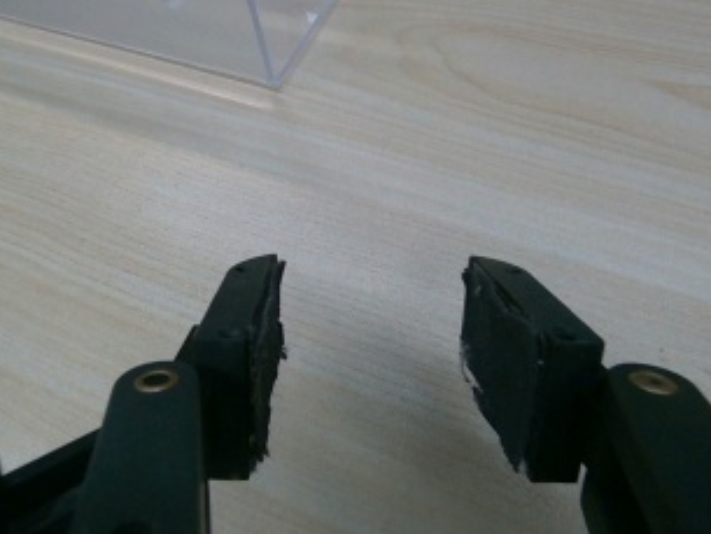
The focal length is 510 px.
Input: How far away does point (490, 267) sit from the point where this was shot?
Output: The camera is 9.3 cm from point (490, 267).
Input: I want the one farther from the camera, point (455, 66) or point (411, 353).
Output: Probably point (455, 66).
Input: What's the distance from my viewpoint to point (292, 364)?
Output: It's roughly 13.4 cm from the lens.
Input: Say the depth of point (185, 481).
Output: 5.0 cm from the camera.
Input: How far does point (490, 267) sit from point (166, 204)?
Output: The distance is about 10.9 cm.
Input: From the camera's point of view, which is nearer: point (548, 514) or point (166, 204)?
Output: Point (548, 514) is closest.
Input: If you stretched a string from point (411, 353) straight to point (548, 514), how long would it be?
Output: Looks like 4.7 cm.
